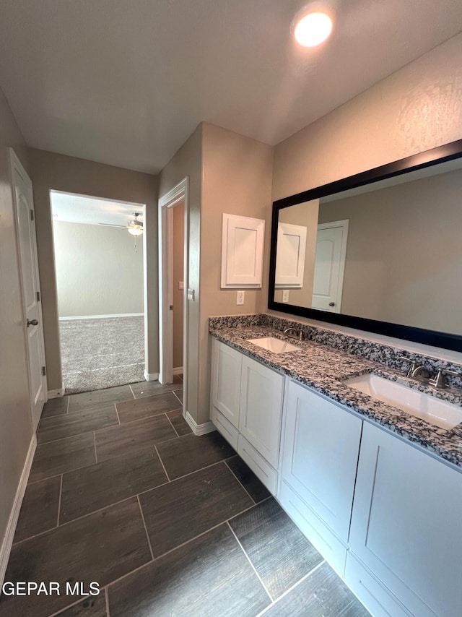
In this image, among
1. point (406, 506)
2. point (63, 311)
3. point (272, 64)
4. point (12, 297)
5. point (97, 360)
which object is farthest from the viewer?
point (63, 311)

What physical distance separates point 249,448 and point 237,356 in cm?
63

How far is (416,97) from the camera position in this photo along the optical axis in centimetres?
125

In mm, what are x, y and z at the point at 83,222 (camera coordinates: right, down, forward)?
(-3524, -2042, 6039)

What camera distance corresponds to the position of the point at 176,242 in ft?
10.2

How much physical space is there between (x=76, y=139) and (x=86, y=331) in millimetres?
4072

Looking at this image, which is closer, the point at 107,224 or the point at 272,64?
the point at 272,64

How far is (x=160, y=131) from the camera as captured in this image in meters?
1.99

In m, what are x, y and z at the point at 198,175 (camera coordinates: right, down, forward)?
(-0.24, -1.00, 1.90)

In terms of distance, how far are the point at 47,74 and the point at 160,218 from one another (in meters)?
1.39

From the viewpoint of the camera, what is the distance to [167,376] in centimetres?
305

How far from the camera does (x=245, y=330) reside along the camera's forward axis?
2123 mm

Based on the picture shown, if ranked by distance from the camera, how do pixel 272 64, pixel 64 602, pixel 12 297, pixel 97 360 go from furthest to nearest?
pixel 97 360 > pixel 12 297 > pixel 272 64 > pixel 64 602

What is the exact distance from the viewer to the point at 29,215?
2.23 m

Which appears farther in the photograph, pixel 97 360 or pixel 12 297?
pixel 97 360

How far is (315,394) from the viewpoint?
47.3 inches

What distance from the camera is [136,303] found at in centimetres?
692

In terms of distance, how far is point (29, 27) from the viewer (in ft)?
3.74

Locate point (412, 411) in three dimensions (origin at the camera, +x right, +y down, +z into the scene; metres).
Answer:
(0.85, 0.48, 1.19)

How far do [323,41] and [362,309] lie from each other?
1.35m

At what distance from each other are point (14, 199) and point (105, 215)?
3.82m

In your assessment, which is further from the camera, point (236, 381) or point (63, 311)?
point (63, 311)

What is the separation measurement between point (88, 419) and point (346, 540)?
2.17m
